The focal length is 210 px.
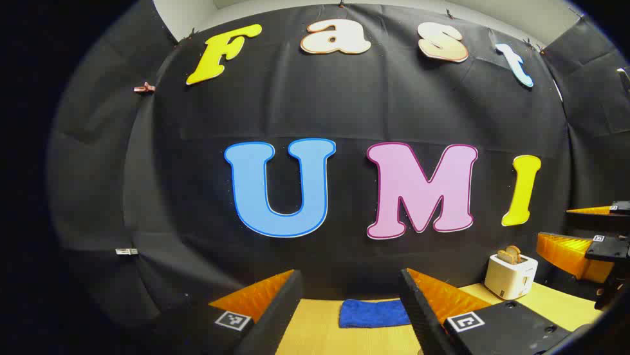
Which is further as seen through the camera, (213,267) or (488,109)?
(213,267)

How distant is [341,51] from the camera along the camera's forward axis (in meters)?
0.559

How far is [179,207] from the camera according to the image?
61.8cm

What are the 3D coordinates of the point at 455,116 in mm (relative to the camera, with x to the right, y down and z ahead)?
(420, -213, 486)

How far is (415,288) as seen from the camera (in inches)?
3.83

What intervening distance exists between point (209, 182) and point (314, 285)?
1.685ft

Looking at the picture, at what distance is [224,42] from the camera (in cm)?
62.5

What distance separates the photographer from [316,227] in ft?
1.820

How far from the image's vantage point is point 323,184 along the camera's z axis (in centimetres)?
54.8

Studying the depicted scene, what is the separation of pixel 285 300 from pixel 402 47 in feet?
2.610

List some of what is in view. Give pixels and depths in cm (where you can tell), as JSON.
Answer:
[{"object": "white toaster", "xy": [510, 274]}, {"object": "yellow table", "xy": [321, 342]}, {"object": "folded blue cloth", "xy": [374, 314], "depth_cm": 50.8}]

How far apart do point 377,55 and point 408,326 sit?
990 mm

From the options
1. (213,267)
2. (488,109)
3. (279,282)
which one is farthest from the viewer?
(213,267)

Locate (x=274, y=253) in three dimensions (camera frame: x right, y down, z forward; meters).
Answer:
(-0.135, 0.269, 0.596)

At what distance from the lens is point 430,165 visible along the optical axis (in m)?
0.494

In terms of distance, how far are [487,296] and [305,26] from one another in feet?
4.371

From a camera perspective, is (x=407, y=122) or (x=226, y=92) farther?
(x=226, y=92)

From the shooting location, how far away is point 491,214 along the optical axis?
1.517 feet
